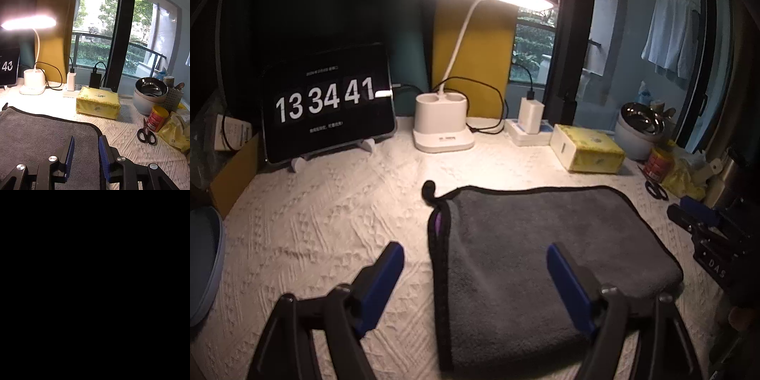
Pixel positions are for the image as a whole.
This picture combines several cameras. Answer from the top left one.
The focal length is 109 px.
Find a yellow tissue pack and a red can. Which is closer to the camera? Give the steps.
Yellow tissue pack: at (98, 104), depth ≈ 28.3 cm
Red can: at (157, 120), depth ≈ 25.5 cm
Depths: 25.5 < 28.3
Answer: red can
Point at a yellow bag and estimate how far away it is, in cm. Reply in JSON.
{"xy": [174, 132], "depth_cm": 21.8}
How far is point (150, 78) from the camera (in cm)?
33.7
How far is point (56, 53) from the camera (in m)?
0.349
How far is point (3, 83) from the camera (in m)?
0.362
